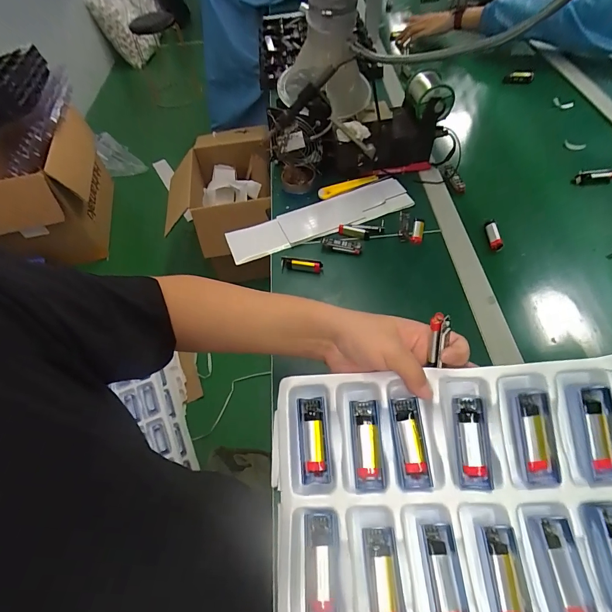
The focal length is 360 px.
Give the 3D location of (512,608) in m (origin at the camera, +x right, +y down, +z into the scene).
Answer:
(0.165, 0.242, 0.287)

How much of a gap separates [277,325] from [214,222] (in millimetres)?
1033

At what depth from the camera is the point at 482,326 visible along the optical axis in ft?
1.80

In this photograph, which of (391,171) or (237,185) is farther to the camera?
(237,185)

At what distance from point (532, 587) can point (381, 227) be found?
504 millimetres

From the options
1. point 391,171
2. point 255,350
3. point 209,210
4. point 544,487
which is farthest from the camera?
point 209,210

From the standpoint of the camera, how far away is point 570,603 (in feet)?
0.93

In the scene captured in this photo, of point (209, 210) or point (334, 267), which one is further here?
point (209, 210)

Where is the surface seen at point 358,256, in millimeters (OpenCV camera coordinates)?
(89, -84, 610)

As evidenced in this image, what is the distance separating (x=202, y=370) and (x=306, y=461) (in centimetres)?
107.7

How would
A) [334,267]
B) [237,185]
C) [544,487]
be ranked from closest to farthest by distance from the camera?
1. [544,487]
2. [334,267]
3. [237,185]

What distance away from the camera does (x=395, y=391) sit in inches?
14.20

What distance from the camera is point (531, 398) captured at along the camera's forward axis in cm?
32.2

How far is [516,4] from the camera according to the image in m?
1.12

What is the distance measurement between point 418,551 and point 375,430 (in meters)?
0.11

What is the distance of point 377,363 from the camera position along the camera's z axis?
1.121 feet

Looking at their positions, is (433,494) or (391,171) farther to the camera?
(391,171)

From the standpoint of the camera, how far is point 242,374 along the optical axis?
4.378 feet

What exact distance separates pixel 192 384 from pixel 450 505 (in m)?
1.16

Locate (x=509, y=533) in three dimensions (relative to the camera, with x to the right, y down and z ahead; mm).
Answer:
(176, 198, 311)

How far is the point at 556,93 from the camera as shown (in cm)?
89.9

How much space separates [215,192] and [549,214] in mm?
1243

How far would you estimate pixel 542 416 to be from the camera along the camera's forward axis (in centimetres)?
32.0
